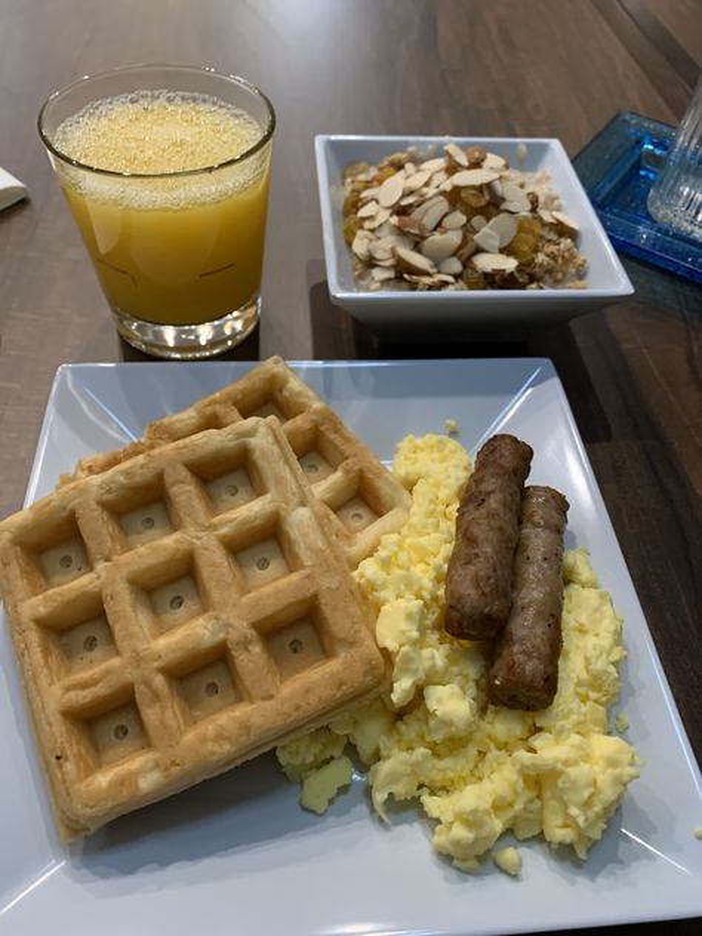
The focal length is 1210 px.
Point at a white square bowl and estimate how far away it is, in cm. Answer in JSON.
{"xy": [465, 301], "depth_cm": 46.5}
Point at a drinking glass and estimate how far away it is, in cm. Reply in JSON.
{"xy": [169, 199], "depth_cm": 43.2}
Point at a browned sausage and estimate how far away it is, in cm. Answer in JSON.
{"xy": [532, 609], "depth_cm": 37.7}
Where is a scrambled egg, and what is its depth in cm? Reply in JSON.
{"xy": [456, 711], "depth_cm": 36.5}
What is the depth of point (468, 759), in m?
0.37
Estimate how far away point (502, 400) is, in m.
0.47
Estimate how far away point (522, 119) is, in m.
0.65
